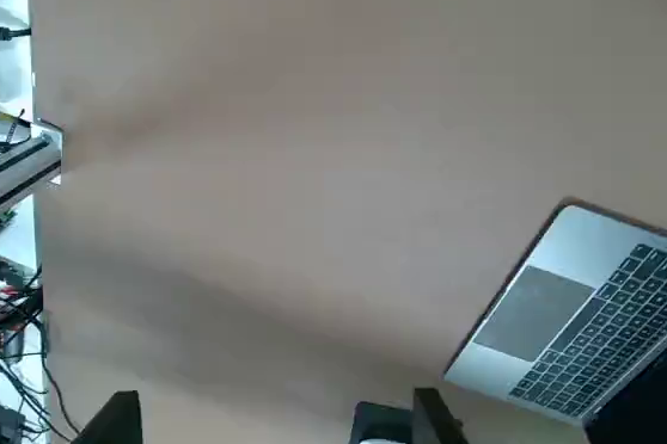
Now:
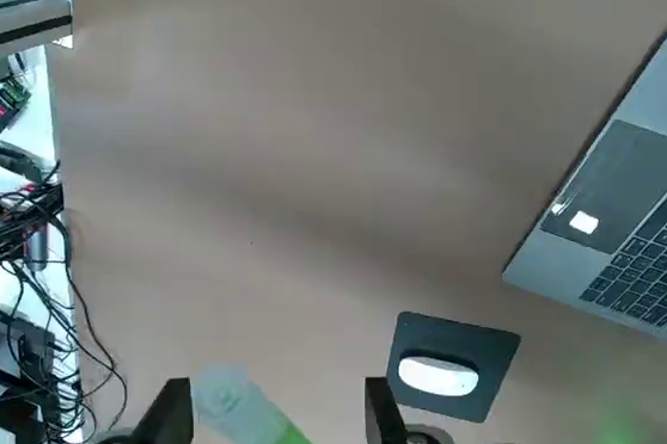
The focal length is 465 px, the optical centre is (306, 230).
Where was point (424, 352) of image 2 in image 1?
[380, 435]
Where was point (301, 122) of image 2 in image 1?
[268, 252]
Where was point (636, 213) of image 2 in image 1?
[548, 332]
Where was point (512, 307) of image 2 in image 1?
[453, 400]
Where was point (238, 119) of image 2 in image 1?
[212, 247]
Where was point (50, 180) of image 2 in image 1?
[31, 285]
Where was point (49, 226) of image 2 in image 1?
[27, 324]
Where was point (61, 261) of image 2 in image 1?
[37, 353]
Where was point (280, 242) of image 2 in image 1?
[249, 345]
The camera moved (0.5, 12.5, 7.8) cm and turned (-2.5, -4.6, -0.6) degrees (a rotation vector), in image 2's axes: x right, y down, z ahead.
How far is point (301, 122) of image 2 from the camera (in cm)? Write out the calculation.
Same point in image 1: (268, 252)
Lens distortion: small
Corrected for the turn = (268, 252) rotated by (2.5, 4.6, 0.6) degrees = (305, 231)
Shift in y = 231 − 122 = 109 px
Pixels from centre = 231 − 230 = 1 px
Depth = (focal length × move down − pixels from centre × move ahead) ÷ shift = (465 × 12.5 − 1 × 7.8) ÷ 109 = (5812.5 − 7.8) ÷ 109 = 5804.7 ÷ 109 = 53.3 cm
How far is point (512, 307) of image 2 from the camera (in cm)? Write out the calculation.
Same point in image 1: (453, 400)
Lens distortion: small
Corrected for the turn = (453, 400) rotated by (2.5, 4.6, 0.6) degrees = (491, 384)
Shift in y = 384 − 307 = 77 px
Pixels from centre = 384 − 230 = 154 px
Depth = (focal length × move down − pixels from centre × move ahead) ÷ shift = (465 × 12.5 − 154 × 7.8) ÷ 77 = (5812.5 − 1201.2) ÷ 77 = 4611.3 ÷ 77 = 59.9 cm
